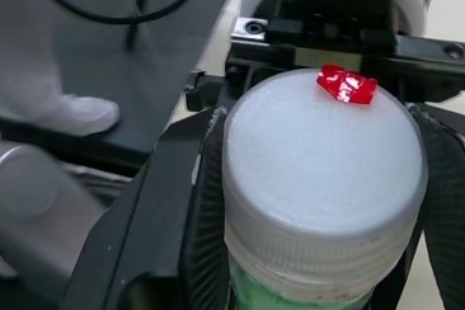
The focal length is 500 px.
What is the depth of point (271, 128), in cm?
9.1
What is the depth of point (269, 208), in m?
0.08
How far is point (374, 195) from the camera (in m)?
0.08
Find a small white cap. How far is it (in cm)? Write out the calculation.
Position in the image: (325, 173)
Edges: (324, 90), (324, 299)
Size in the image = 299 − 90 = 209 px
Actual size ≈ 3.8 cm
Depth = focal length × actual size ÷ size in the image = 500 × 3.8 ÷ 209 = 9.1 cm
